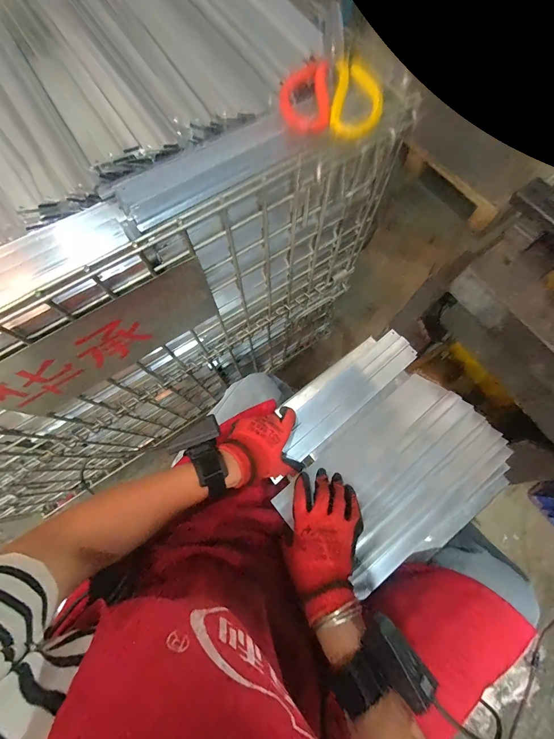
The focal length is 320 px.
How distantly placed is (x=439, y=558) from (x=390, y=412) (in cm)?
22.4

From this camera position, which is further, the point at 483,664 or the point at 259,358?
the point at 259,358

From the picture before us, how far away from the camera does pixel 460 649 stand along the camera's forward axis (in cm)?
38.0

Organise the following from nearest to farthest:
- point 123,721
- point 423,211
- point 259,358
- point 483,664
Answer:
point 123,721 → point 483,664 → point 259,358 → point 423,211

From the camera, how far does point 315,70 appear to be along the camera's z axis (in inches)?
14.10

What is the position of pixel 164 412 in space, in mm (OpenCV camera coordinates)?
(-275, 106, 784)

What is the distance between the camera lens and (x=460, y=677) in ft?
1.211

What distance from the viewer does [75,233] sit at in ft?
1.112

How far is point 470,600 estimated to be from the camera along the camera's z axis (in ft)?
1.303

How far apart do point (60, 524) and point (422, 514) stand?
45.3cm

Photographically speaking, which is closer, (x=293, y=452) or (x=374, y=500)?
(x=374, y=500)

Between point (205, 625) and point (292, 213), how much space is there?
0.440 meters

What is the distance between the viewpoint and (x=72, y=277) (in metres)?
0.310

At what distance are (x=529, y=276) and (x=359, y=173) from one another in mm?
276

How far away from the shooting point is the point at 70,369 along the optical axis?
1.364 ft

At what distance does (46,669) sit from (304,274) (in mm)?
566

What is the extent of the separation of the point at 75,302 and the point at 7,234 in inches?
3.92

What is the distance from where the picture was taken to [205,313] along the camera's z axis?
0.495m

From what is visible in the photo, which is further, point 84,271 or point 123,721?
point 84,271

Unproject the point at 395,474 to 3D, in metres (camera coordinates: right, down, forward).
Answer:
(0.177, 0.156, 0.478)

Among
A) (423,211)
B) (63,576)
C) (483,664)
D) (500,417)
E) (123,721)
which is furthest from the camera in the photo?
(423,211)

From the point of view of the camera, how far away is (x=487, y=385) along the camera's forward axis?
98.0cm

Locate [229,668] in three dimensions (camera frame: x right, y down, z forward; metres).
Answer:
(-0.032, 0.201, 0.216)
